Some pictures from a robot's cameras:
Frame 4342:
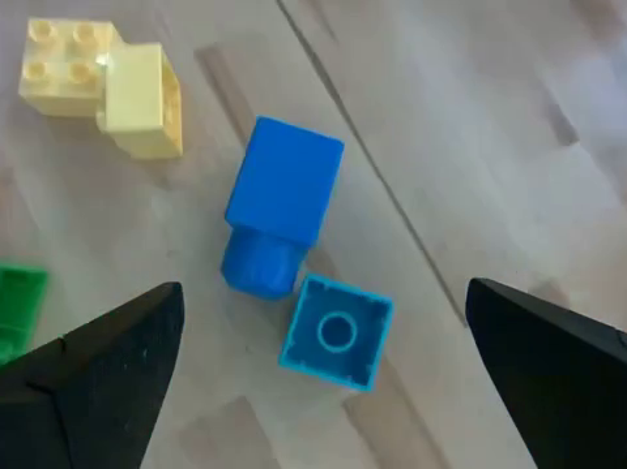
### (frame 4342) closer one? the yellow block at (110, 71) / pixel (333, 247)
the yellow block at (110, 71)

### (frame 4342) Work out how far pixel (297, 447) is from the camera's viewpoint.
~16 cm

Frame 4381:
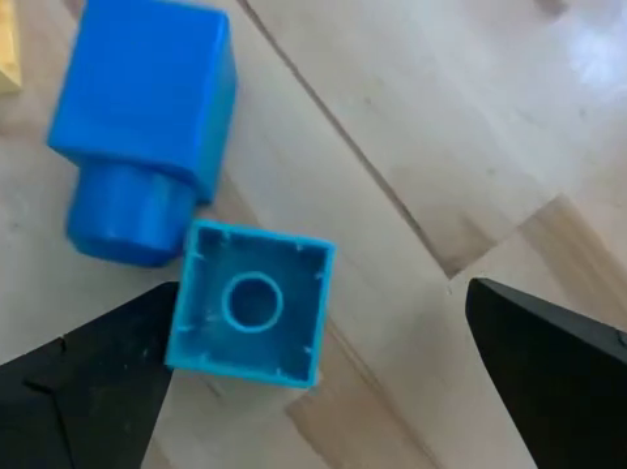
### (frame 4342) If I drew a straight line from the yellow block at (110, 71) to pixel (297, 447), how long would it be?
~15 cm

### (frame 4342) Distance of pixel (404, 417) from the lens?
~16 cm

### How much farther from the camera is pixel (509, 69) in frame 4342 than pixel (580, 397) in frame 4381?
12 cm

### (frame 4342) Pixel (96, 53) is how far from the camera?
~15 cm

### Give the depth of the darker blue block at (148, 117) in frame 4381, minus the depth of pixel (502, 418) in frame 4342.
-8 cm

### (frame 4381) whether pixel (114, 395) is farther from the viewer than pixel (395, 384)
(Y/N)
N

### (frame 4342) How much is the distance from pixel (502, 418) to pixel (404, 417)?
~4 cm

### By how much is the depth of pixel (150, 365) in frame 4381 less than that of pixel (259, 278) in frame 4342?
6 cm

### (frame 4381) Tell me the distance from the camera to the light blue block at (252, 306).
~10 cm

